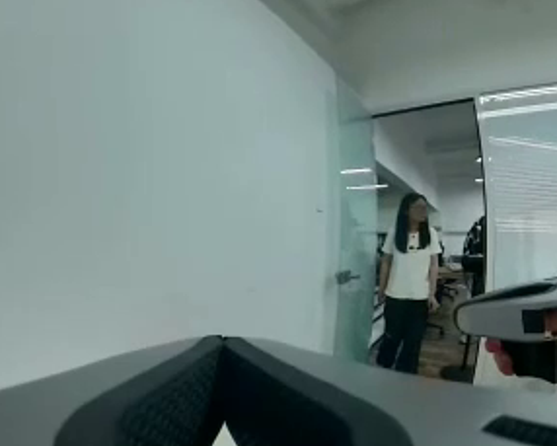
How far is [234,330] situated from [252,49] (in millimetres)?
1326

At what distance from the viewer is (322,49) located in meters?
2.309

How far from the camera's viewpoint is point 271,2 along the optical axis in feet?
5.612

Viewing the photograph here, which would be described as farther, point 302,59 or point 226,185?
point 302,59

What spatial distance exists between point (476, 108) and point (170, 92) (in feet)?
7.830

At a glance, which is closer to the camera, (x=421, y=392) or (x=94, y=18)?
(x=421, y=392)

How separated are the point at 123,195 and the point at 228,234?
1.603 ft

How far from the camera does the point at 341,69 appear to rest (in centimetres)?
267.8

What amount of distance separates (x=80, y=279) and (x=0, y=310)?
228 mm

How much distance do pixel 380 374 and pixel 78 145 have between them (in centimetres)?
86.3

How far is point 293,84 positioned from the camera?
1.616 m

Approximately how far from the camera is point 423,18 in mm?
2284

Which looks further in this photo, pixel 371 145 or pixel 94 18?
pixel 371 145

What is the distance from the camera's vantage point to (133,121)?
0.812 meters

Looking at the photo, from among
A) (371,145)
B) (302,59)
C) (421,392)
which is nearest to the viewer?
(421,392)

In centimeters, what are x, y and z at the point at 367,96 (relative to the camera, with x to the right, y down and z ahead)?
(86.2, -116.8, 261.7)

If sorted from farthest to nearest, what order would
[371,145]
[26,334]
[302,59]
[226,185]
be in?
[371,145] → [302,59] → [226,185] → [26,334]

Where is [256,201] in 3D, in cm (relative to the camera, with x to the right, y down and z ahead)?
(-10.1, -9.8, 134.0)

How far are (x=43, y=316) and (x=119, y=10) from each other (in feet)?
3.198

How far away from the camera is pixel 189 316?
1036 mm

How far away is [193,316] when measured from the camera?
105.0 centimetres

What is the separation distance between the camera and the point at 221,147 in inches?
45.06

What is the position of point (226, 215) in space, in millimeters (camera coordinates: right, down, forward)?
(-209, -31, 1186)
